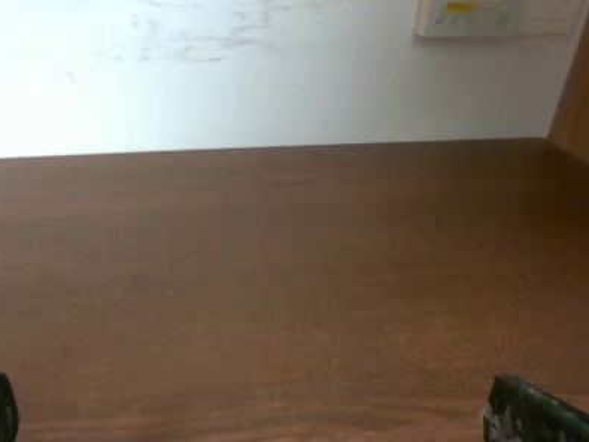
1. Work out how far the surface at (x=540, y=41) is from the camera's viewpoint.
Roughly 68 centimetres.
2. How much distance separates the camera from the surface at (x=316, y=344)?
Roughly 35 centimetres.
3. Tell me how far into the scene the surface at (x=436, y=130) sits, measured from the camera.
Roughly 71 centimetres.
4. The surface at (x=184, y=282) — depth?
Roughly 39 centimetres.
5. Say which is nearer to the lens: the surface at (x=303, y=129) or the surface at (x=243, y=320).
The surface at (x=243, y=320).
